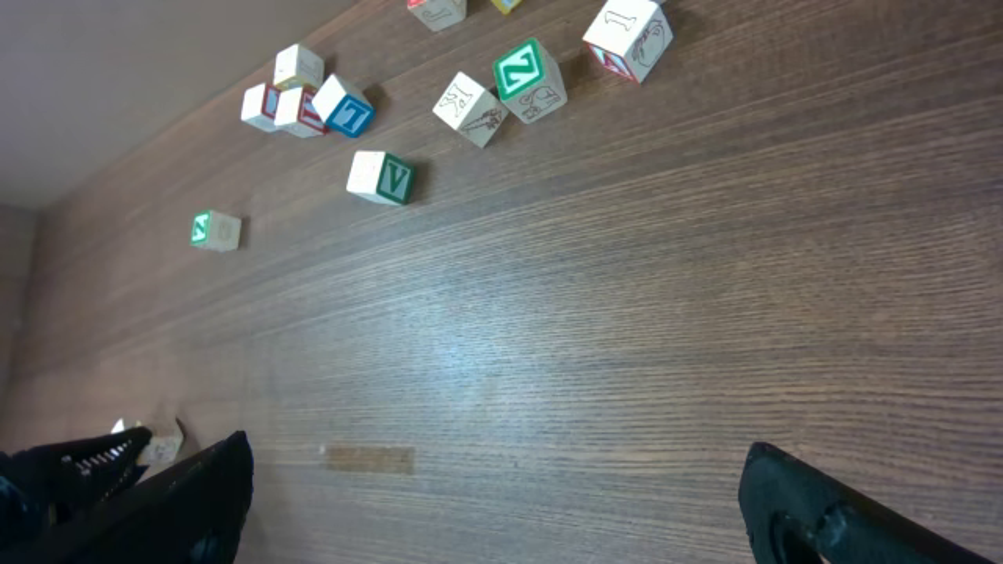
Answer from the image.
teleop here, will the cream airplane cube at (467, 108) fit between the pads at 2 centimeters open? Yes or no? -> no
